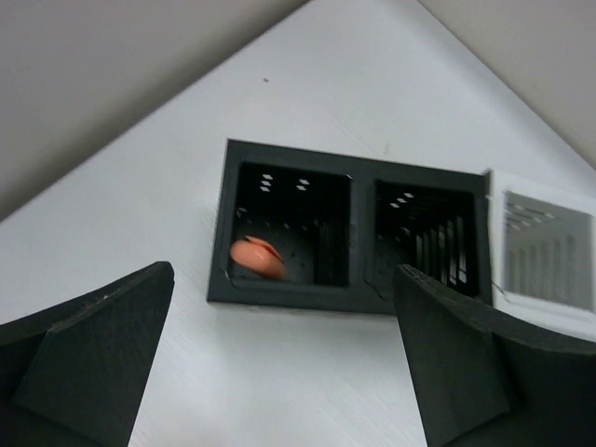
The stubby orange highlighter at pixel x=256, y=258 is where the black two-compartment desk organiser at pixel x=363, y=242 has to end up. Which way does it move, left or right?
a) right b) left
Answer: b)
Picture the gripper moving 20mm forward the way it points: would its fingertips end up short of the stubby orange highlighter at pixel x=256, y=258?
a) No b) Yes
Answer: b)
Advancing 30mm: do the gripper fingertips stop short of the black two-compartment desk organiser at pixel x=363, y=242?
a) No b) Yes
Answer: b)
